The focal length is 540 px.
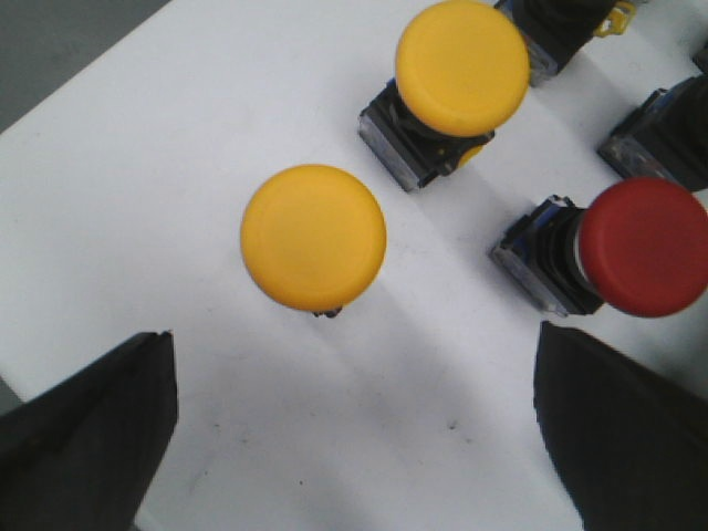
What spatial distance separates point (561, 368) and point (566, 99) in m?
0.167

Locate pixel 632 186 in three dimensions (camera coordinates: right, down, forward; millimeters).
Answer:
(77, -15, 151)

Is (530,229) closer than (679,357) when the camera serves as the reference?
Yes

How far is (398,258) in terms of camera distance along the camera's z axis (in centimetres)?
21.8

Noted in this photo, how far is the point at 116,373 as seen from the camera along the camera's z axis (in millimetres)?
85

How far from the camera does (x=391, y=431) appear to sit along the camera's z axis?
0.208 metres

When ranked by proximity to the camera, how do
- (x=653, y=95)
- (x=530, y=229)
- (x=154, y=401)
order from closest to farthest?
(x=154, y=401) → (x=530, y=229) → (x=653, y=95)

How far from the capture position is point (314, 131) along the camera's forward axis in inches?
8.68

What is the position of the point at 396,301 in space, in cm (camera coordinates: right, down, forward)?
(1.7, 2.4, 21.5)

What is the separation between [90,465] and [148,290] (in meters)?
0.136

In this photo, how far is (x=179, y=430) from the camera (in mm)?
201

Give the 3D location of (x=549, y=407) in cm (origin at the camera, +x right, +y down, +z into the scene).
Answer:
(3.8, 3.2, 10.5)

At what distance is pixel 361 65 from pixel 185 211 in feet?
0.306

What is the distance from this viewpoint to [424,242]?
0.220m

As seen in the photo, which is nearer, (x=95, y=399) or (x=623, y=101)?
(x=95, y=399)

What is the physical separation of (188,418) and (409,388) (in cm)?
8.4

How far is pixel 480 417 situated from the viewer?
213 millimetres

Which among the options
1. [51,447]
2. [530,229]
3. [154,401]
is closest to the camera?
[51,447]

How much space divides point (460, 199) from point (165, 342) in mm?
149

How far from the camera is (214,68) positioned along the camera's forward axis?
0.719ft

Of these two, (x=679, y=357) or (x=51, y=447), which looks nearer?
(x=51, y=447)

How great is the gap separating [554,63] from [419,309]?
10.9 centimetres

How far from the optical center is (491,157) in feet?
0.748
